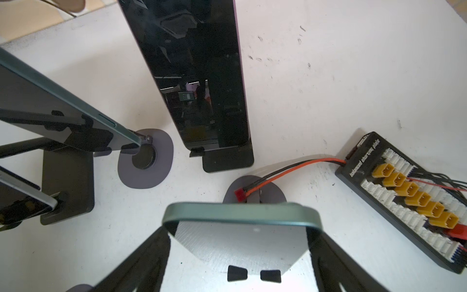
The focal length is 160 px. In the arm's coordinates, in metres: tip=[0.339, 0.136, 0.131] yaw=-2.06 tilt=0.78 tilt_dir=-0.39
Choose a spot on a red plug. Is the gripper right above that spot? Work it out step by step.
Red plug: at (239, 195)
Going straight down, the gripper lands at: (237, 234)
Error right in the picture ≈ -0.007 m
Error up in the picture ≈ 0.021 m
Picture right, in the arm's axes = (cos(yaw), sin(yaw)) = (cos(-2.06), sin(-2.06)) = (-0.470, -0.883)
Picture up, in the arm's axes = (-sin(yaw), cos(yaw)) = (0.883, -0.470)
Move = error right × picture right + error up × picture up = -0.007 × (-0.470, -0.883) + 0.021 × (0.883, -0.470) = (0.022, -0.004) m
Target = tip + move = (0.339, 0.136) + (0.022, -0.004) = (0.361, 0.132) m
Distance to move = √(0.022² + (-0.004)²) = 0.022 m
Lined up (within 0.02 m)? 0.022 ≥ 0.02, so no
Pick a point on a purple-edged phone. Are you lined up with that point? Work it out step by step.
Purple-edged phone: at (202, 76)
Going straight down, the gripper lands at: (237, 234)
Error right in the picture ≈ -0.027 m
Error up in the picture ≈ 0.104 m
Picture right, in the arm's axes = (cos(yaw), sin(yaw)) = (cos(-2.06), sin(-2.06)) = (-0.470, -0.883)
Picture up, in the arm's axes = (-sin(yaw), cos(yaw)) = (0.883, -0.470)
Move = error right × picture right + error up × picture up = -0.027 × (-0.470, -0.883) + 0.104 × (0.883, -0.470) = (0.105, -0.025) m
Target = tip + move = (0.339, 0.136) + (0.105, -0.025) = (0.444, 0.111) m
Distance to move = √(0.105² + (-0.025)²) = 0.108 m
Lined up (within 0.02 m)? 0.108 ≥ 0.02, so no
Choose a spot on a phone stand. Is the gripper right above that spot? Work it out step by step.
Phone stand: at (274, 193)
Going straight down, the gripper lands at: (237, 234)
Error right in the picture ≈ 0.037 m
Error up in the picture ≈ 0.023 m
Picture right, in the arm's axes = (cos(yaw), sin(yaw)) = (cos(-2.06), sin(-2.06)) = (-0.470, -0.883)
Picture up, in the arm's axes = (-sin(yaw), cos(yaw)) = (0.883, -0.470)
Move = error right × picture right + error up × picture up = 0.037 × (-0.470, -0.883) + 0.023 × (0.883, -0.470) = (0.003, -0.043) m
Target = tip + move = (0.339, 0.136) + (0.003, -0.043) = (0.342, 0.093) m
Distance to move = √(0.003² + (-0.043)²) = 0.043 m
Lined up (within 0.02 m)? 0.043 ≥ 0.02, so no
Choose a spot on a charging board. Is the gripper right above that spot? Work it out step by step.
Charging board: at (404, 202)
Going straight down, the gripper lands at: (237, 234)
Error right in the picture ≈ 0.181 m
Error up in the picture ≈ 0.014 m
Picture right, in the arm's axes = (cos(yaw), sin(yaw)) = (cos(-2.06), sin(-2.06)) = (-0.470, -0.883)
Picture up, in the arm's axes = (-sin(yaw), cos(yaw)) = (0.883, -0.470)
Move = error right × picture right + error up × picture up = 0.181 × (-0.470, -0.883) + 0.014 × (0.883, -0.470) = (-0.073, -0.166) m
Target = tip + move = (0.339, 0.136) + (-0.073, -0.166) = (0.266, -0.030) m
Distance to move = √((-0.073)² + (-0.166)²) = 0.181 m
Lined up (within 0.02 m)? 0.181 ≥ 0.02, so no
